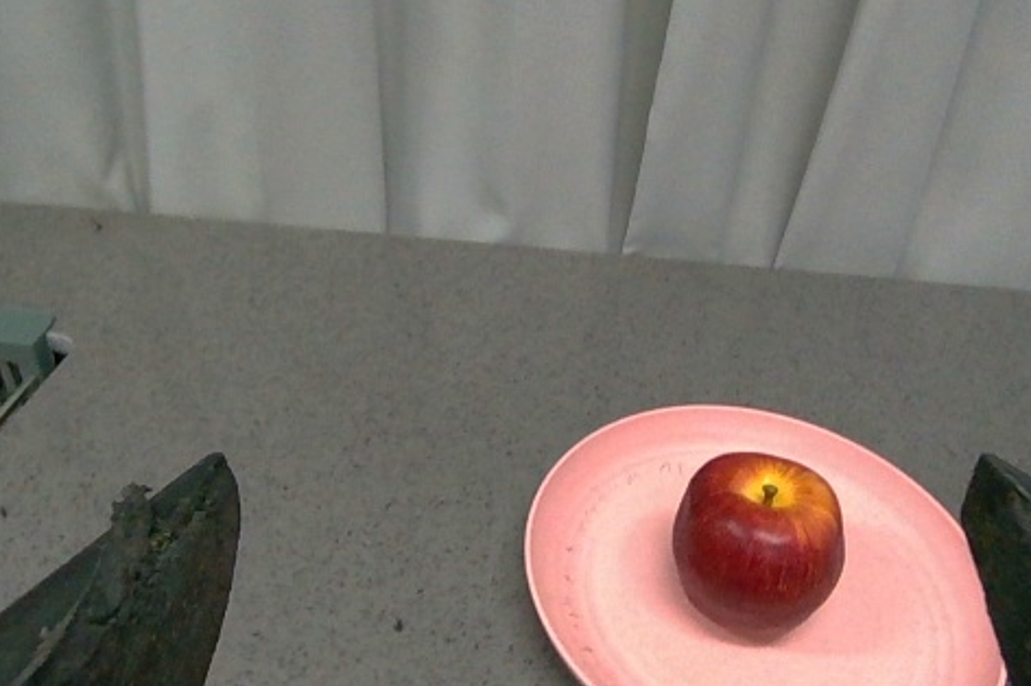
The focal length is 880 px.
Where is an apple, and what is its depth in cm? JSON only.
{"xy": [759, 527], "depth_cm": 37.4}
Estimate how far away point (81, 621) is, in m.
0.07
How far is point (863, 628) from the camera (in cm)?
41.7
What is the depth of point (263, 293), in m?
0.66
